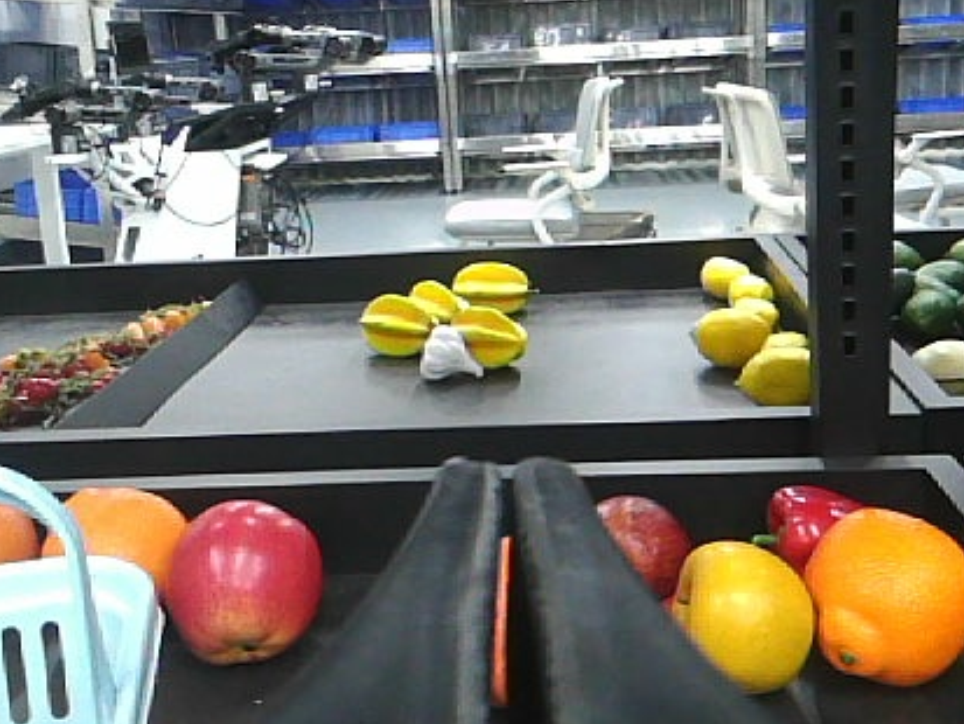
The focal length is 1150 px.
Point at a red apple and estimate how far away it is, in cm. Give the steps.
Location: (246, 561)
Edge pixels: (245, 500), (245, 662)
Size in pixels = 662 − 500 = 162 px
Actual size ≈ 9.7 cm
Distance from the camera = focal length × actual size ÷ size in pixels = 1150 × 9.7 ÷ 162 = 68.9 cm
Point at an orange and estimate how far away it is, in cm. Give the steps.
Location: (895, 592)
Edge pixels: (868, 679), (912, 516)
Size in pixels = √((912 − 868)² + (679 − 516)²) = 169 px
Actual size ≈ 9.5 cm
Distance from the camera = focal length × actual size ÷ size in pixels = 1150 × 9.5 ÷ 169 = 64.6 cm
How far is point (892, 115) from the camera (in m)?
0.803
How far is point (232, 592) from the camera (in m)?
0.691
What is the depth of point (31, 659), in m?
0.510
